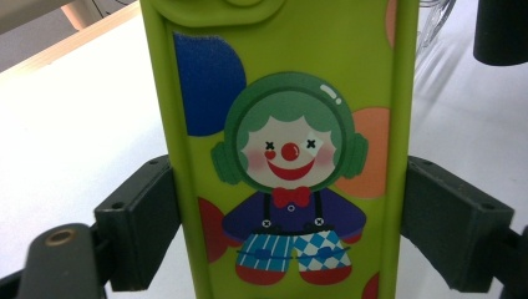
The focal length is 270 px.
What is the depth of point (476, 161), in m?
0.19
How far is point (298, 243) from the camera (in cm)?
8.5
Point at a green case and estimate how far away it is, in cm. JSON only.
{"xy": [283, 72], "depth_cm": 7.4}
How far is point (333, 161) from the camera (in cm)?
8.0
